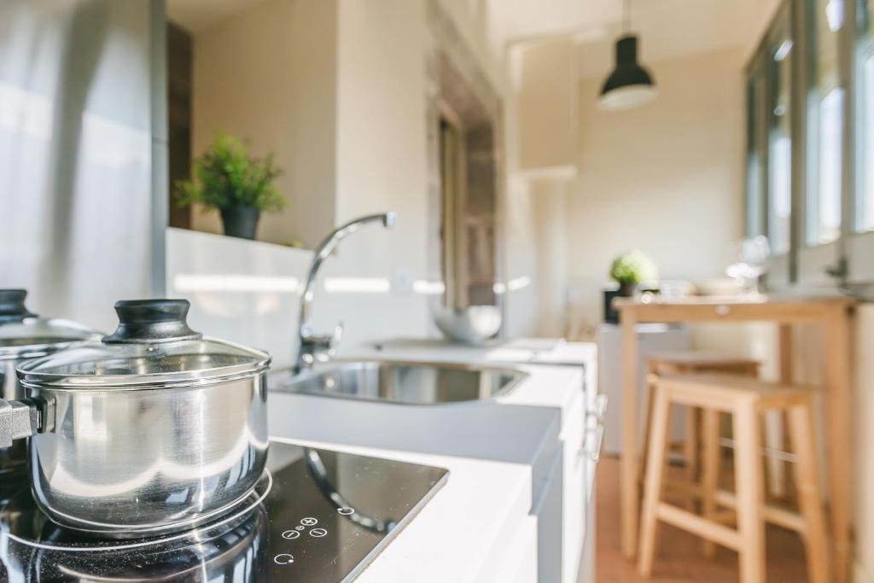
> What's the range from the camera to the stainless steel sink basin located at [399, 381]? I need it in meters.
0.971 m.
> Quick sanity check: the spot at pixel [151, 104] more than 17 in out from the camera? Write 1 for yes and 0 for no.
1
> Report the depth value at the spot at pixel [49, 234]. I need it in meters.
0.578 m.
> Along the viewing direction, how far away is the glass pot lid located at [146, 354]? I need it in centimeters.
41.8 cm.
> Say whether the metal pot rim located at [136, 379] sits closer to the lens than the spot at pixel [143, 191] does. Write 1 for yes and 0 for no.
1
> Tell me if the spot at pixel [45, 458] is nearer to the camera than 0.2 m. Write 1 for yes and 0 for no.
0
